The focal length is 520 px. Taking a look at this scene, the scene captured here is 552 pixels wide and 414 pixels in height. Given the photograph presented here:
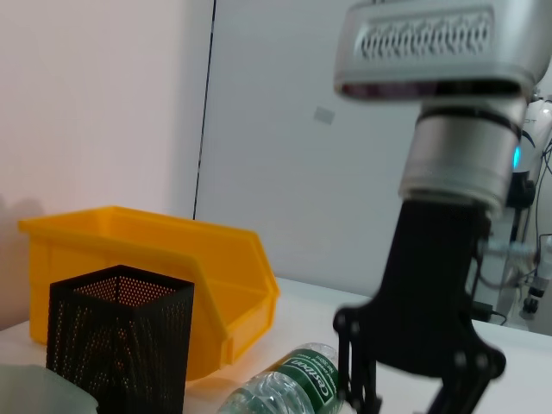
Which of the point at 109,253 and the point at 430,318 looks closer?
the point at 430,318

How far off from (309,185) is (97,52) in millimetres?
359

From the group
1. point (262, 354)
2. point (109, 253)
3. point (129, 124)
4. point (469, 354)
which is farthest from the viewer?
point (129, 124)

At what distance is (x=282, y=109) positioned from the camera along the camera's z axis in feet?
2.689

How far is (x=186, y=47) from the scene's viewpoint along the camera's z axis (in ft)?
2.576

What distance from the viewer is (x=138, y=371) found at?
34.6 cm

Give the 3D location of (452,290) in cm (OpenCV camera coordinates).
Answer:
(9.7, 4.3, 28.1)

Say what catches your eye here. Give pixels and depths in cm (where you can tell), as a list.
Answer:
- trash can (147, 258): 44.3 cm
- bottle (290, 383)

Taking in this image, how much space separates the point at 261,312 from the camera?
51.5cm

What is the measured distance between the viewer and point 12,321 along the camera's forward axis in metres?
0.566

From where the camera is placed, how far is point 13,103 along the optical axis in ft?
1.722

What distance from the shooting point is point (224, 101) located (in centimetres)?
84.7

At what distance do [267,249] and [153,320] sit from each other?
50.3 cm

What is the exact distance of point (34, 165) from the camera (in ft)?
1.839

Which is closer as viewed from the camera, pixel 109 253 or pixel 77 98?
pixel 109 253

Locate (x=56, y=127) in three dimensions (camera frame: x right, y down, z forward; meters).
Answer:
(-0.234, -0.090, 0.580)

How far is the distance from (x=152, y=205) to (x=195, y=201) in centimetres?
12.0

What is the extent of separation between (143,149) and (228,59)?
221 millimetres
